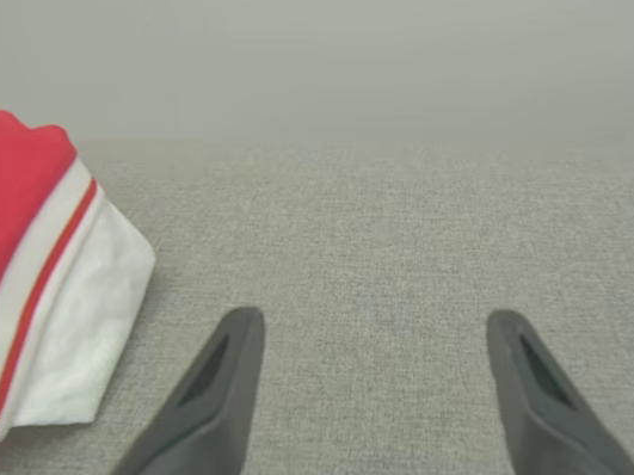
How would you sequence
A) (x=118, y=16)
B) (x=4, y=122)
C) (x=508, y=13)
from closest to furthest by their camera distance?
(x=4, y=122), (x=508, y=13), (x=118, y=16)

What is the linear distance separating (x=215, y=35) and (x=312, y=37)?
0.361ft

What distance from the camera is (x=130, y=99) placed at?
2.505 ft

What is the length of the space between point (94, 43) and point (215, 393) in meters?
0.732

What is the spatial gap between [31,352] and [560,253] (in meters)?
0.213

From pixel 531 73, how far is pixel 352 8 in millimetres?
208

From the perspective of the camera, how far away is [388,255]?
0.269 meters

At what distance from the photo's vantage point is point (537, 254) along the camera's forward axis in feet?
0.851

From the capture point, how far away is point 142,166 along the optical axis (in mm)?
387

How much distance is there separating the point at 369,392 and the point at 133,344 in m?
0.095

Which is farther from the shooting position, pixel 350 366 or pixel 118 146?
pixel 118 146

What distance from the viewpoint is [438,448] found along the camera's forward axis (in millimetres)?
177

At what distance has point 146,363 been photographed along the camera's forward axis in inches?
8.76

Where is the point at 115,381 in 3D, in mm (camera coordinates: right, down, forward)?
(-72, 52, 216)

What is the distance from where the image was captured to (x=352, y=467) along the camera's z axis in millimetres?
175

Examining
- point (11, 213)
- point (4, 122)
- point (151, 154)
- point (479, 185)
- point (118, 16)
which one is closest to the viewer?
point (11, 213)

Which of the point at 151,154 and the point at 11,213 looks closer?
the point at 11,213

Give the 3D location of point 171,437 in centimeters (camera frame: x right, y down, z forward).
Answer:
(-1.9, 2.7, 7.8)

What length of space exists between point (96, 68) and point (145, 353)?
60.8 centimetres

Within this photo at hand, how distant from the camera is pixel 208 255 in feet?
0.923

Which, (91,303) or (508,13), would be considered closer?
(91,303)

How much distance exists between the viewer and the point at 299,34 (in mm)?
673

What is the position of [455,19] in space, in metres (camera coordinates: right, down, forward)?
(0.148, -0.231, 0.629)
